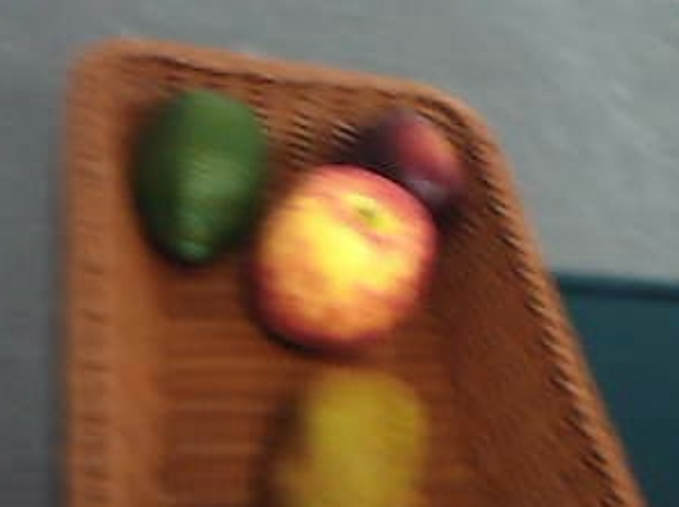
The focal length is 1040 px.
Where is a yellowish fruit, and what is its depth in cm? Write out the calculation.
Location: (346, 460)
Edge pixels: (273, 463), (426, 468)
Apparent size = sqrt((426 - 273)^2 + (468 - 463)^2) = 153 px
Real size: about 5.5 cm
Distance = focal length * real size / apparent size = 1040 * 5.5 / 153 = 37.4 cm
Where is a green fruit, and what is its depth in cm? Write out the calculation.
Location: (197, 174)
Edge pixels: (200, 87), (200, 263)
Apparent size = 263 - 87 = 176 px
Real size: about 7.6 cm
Distance = focal length * real size / apparent size = 1040 * 7.6 / 176 = 44.9 cm
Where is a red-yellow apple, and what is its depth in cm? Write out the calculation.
Location: (341, 252)
Edge pixels: (313, 346), (371, 173)
Apparent size = sqrt((371 - 313)^2 + (346 - 173)^2) = 182 px
Real size: about 7.5 cm
Distance = focal length * real size / apparent size = 1040 * 7.5 / 182 = 42.9 cm
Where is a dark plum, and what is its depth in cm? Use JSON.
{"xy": [410, 156], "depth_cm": 45.5}
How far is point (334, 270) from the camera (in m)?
0.40
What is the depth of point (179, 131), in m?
0.43
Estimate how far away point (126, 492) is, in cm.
32.8
